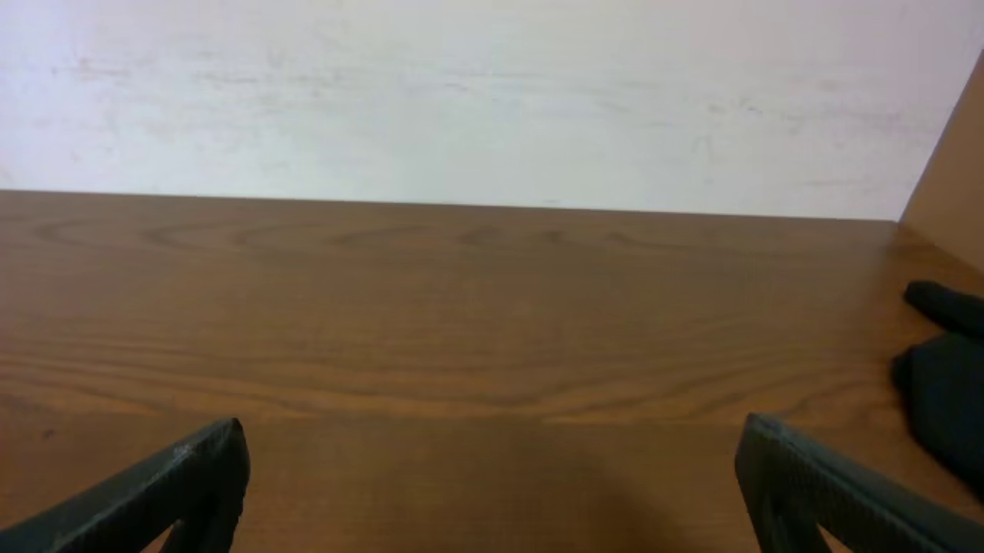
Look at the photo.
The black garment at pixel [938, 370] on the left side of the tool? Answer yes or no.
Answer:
no
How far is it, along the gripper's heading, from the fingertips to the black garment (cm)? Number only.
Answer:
23.8
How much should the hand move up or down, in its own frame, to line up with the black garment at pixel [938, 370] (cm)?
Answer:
14.9 down
